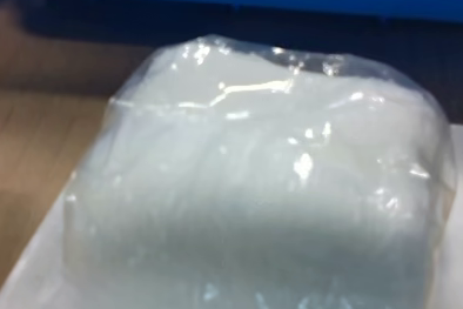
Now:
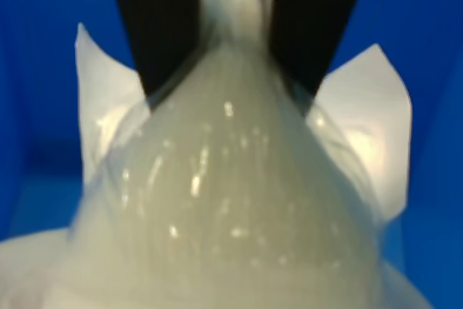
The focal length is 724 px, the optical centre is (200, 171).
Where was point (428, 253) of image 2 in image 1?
out of view
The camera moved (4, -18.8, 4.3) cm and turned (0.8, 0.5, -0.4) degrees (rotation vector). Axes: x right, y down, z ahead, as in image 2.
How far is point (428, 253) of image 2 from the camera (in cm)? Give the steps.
In image 1: out of view, so can't triangulate
Depth by eye: about 22.6 cm
